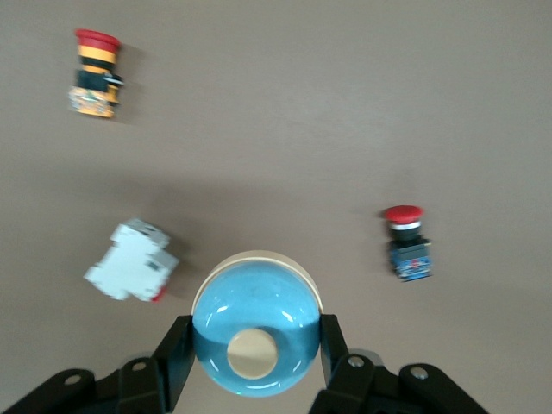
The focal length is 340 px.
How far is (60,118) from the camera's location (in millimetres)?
350

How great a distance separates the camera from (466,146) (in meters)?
0.366

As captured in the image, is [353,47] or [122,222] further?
[122,222]

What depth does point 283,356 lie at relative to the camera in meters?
0.136

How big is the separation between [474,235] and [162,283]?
0.357m

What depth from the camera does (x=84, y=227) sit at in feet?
1.220

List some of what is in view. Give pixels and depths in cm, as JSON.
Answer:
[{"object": "blue bell", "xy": [256, 335], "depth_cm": 13.2}]

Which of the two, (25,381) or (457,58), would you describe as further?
(25,381)

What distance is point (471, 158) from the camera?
14.51 inches

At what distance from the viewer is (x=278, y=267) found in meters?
0.151

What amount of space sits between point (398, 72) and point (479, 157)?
13.1cm

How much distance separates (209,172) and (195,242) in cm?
8.1

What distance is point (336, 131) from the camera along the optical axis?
360 mm

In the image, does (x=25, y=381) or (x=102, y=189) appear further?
(x=25, y=381)

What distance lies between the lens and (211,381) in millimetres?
413

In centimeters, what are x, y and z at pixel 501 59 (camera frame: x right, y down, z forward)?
(23.7, -15.8, 35.0)

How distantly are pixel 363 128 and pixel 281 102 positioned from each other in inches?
3.65

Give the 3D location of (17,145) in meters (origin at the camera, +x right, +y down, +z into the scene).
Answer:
(-0.278, -0.068, 0.354)
